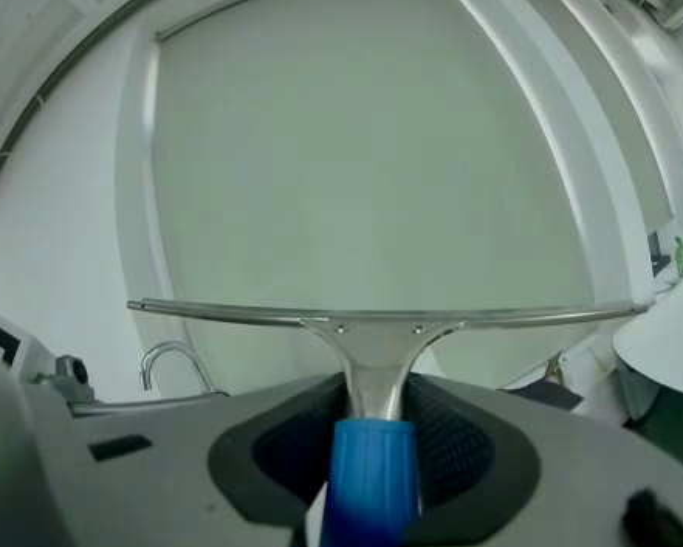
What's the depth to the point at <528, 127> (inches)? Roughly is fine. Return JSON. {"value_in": 26}
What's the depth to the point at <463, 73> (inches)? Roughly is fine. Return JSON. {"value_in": 26}
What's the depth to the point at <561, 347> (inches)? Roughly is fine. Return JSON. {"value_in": 27}
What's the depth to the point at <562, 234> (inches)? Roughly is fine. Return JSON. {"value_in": 26}
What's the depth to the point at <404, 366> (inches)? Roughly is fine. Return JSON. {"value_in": 4}
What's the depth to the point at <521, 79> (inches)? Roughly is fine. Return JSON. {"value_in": 25}
